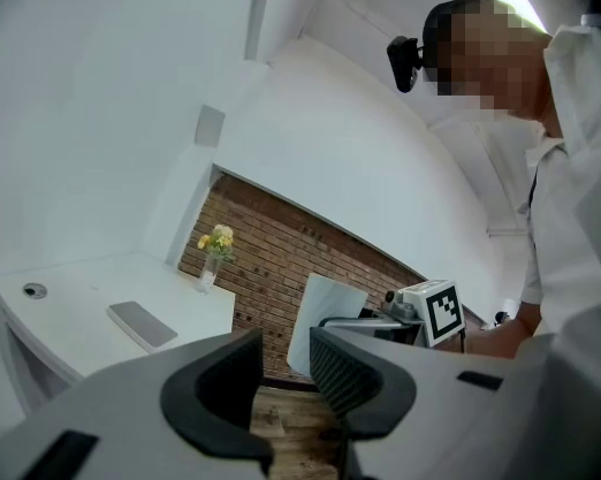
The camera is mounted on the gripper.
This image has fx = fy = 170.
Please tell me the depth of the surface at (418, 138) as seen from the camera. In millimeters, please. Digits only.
1507
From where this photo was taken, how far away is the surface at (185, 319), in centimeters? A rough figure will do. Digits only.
45
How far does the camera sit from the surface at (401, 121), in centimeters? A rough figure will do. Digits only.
143
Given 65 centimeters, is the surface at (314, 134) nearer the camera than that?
No
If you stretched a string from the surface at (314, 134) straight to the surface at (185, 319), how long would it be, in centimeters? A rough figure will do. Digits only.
129
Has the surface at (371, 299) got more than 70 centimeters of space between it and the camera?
Yes
